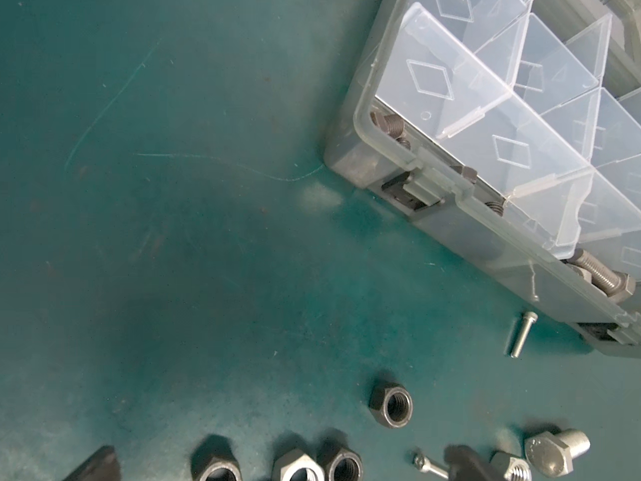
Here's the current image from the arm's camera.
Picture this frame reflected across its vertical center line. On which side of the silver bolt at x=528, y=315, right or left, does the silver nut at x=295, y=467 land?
right
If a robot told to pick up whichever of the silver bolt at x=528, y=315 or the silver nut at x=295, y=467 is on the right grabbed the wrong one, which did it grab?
the silver nut
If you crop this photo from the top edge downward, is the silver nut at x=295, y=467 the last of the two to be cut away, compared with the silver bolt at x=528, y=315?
yes
